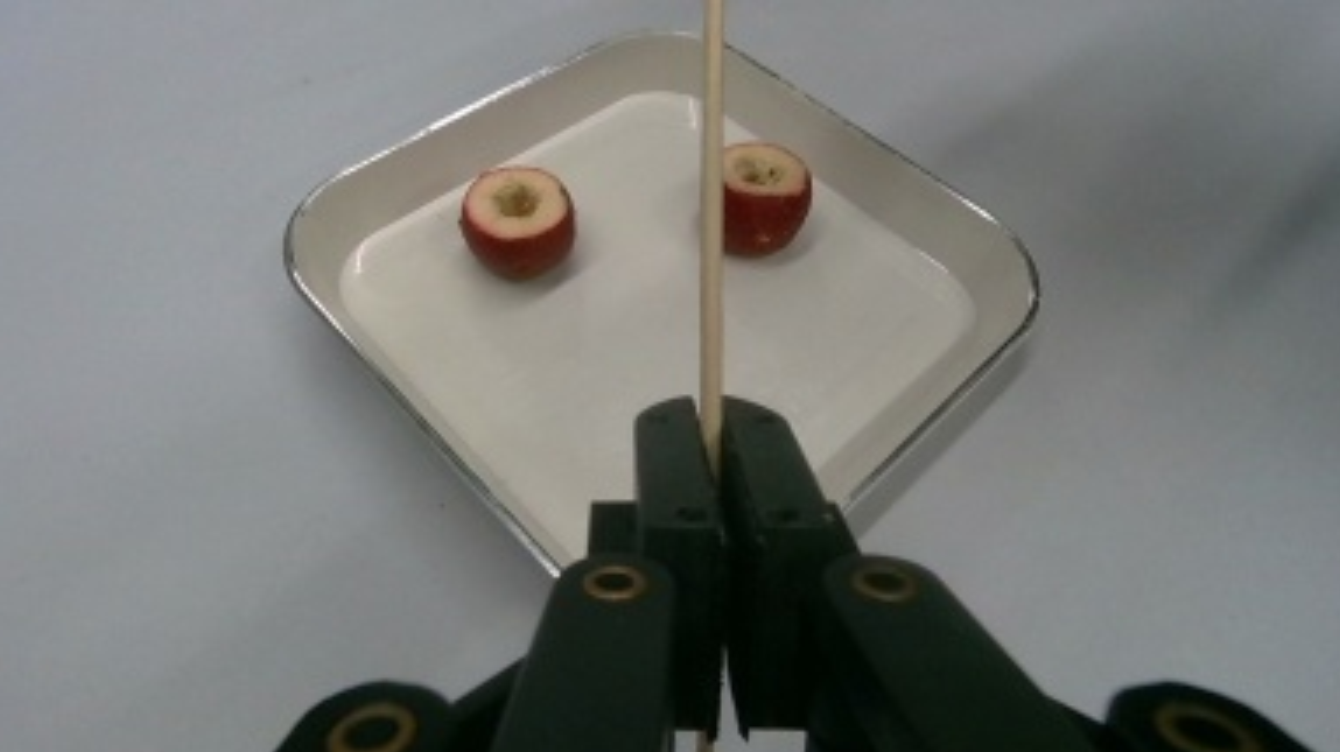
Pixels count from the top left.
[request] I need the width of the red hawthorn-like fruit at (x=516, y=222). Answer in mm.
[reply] I'd say 28 mm.
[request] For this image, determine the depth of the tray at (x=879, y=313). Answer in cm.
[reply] I'd estimate 20 cm.
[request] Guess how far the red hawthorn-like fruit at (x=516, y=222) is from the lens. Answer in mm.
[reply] 189 mm or so.
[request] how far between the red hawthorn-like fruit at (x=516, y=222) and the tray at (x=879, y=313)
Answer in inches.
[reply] Best guess: 4 in.
